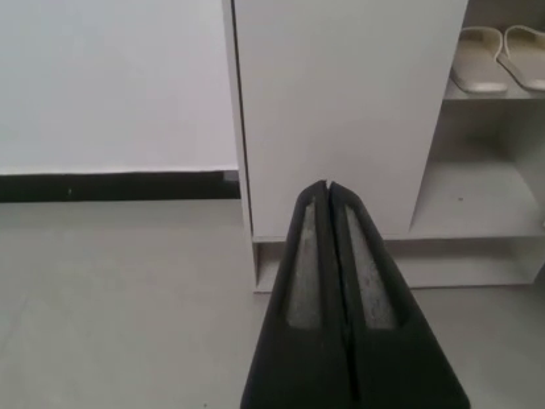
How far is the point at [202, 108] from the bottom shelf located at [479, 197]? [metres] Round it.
0.56 m.
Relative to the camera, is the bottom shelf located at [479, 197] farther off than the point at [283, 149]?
Yes.
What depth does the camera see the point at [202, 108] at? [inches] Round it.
35 in.
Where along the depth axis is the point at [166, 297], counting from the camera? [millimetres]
831 mm.
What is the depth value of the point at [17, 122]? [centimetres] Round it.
90 cm.
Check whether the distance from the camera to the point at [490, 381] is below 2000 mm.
Yes.
